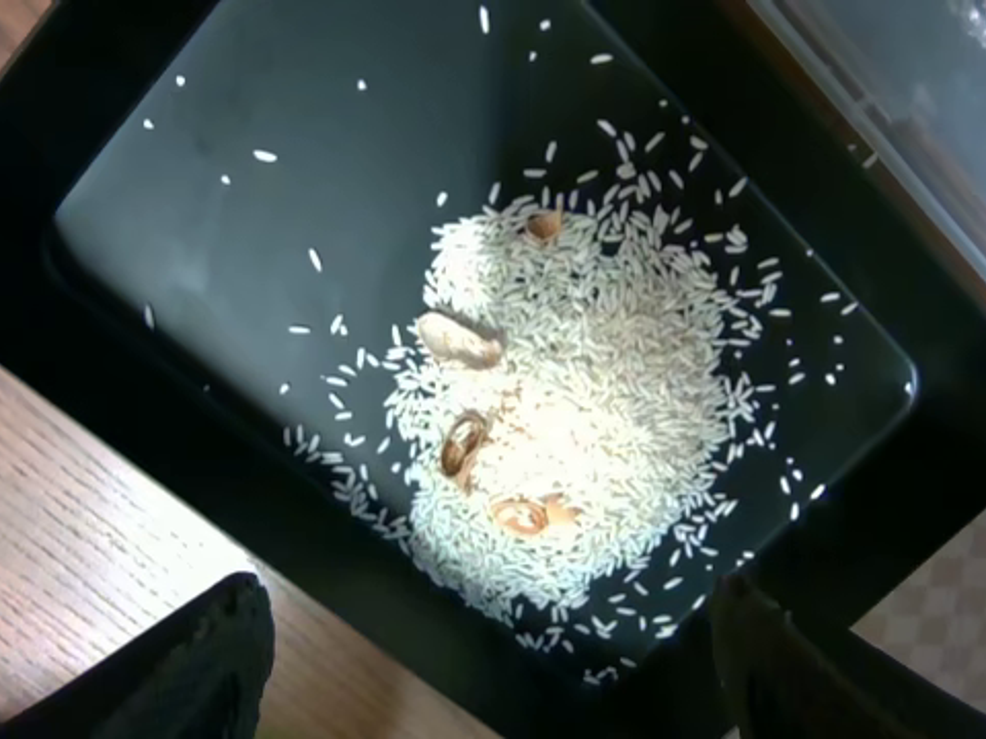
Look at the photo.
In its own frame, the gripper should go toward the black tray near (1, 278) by 14 cm to the left and 1 cm up.
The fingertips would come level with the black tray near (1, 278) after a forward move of 11 cm.
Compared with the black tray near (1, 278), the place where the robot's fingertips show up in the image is lower.
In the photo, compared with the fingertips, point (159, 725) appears lower.
